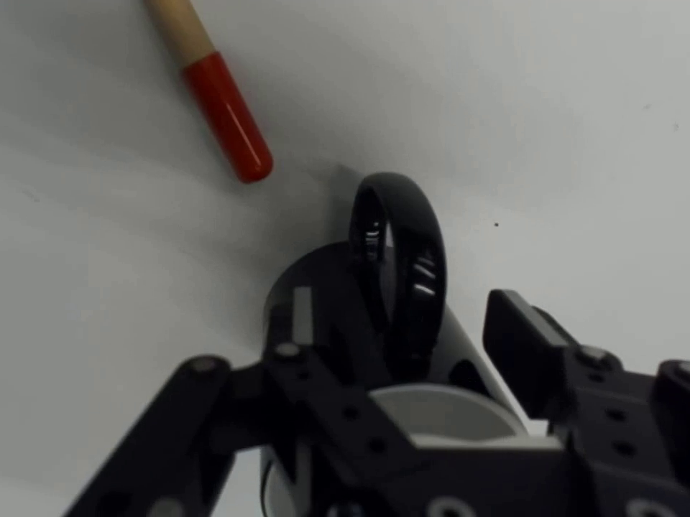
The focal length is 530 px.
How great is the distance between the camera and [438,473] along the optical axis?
80 millimetres

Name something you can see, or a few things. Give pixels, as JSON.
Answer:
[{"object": "mug", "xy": [318, 272]}]

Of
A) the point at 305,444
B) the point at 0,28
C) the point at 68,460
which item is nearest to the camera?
the point at 305,444

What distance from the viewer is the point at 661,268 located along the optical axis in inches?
10.79

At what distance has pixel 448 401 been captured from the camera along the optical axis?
6.09 inches

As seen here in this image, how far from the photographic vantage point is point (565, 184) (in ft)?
0.816

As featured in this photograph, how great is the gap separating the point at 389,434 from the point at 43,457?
27.8 cm

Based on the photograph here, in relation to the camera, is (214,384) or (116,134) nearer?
(214,384)

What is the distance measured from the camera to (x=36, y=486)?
296 millimetres

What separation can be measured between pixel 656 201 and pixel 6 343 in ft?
1.049

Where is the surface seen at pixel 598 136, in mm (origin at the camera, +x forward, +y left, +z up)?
(235, -108, 53)

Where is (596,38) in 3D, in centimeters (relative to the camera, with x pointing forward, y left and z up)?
(21.7, -9.9, 8.7)

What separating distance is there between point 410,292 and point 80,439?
0.732 ft

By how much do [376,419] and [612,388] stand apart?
0.052m

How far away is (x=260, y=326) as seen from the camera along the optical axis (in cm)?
26.9

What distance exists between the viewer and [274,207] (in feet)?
0.794

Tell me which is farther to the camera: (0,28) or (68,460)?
(68,460)

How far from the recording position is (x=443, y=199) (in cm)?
25.0
